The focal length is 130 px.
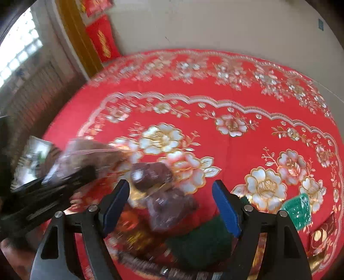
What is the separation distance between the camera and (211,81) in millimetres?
244

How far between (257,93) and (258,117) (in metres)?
0.071

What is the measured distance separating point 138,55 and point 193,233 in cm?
57.4

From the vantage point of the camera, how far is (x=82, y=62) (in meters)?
0.463

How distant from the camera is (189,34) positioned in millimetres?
342

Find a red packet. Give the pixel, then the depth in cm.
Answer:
(133, 232), 10.2 cm

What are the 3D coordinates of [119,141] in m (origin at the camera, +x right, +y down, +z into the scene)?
(-0.081, -0.006, 0.199)

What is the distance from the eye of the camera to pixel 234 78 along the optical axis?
0.242 metres

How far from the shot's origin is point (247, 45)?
11.57 inches

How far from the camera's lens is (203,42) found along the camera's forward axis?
1.155 feet

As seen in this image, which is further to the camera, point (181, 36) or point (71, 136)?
point (181, 36)

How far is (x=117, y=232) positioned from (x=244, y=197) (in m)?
0.137

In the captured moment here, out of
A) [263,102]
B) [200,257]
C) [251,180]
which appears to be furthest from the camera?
[263,102]

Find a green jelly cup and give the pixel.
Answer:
(297, 209)

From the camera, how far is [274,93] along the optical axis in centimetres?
20.1

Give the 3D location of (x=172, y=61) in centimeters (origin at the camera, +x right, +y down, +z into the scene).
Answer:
(0.5, -24.7, 33.3)

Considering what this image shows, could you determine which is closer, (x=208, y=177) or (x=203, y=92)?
(x=208, y=177)

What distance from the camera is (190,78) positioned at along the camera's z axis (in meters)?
0.262

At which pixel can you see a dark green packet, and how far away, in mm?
[202, 243], 100 mm

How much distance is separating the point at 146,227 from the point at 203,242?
0.058 meters
